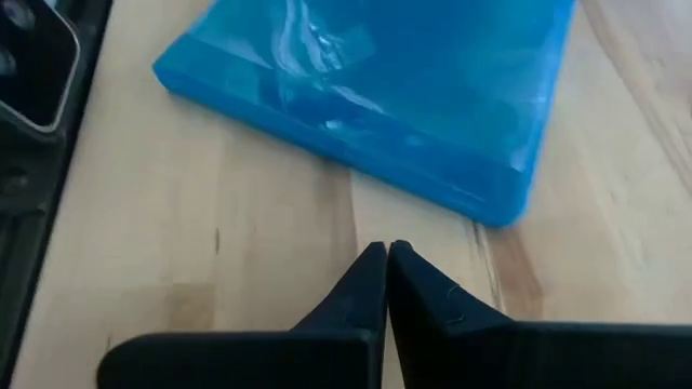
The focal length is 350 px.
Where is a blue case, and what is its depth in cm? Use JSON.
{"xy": [402, 85], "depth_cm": 11.9}
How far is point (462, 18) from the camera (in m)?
0.13
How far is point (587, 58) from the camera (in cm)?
14.6
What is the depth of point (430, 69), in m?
0.12
